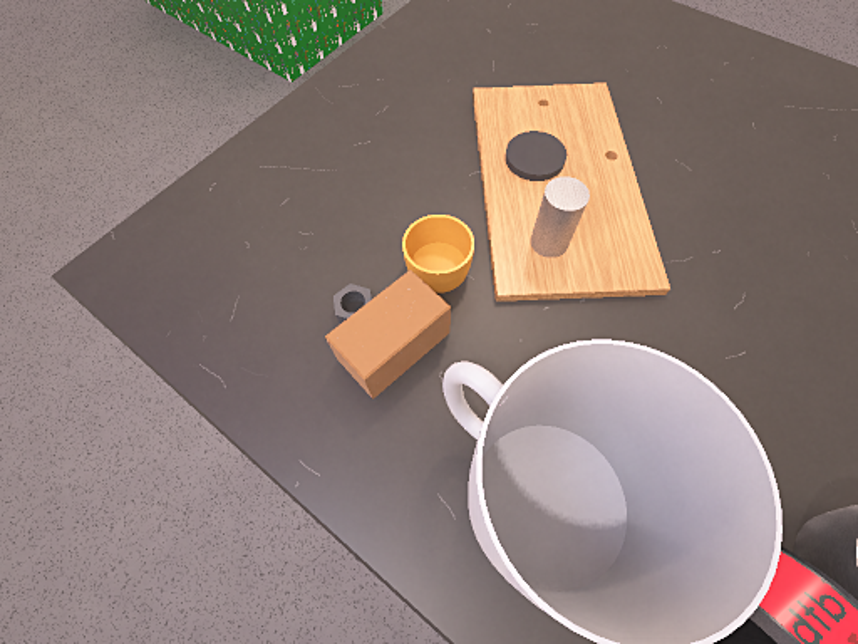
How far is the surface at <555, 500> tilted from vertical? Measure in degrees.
90
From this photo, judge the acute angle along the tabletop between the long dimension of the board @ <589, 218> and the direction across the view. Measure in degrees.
88
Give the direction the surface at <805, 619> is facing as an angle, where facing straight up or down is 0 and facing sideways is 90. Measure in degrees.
24
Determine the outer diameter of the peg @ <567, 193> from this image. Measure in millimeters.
28
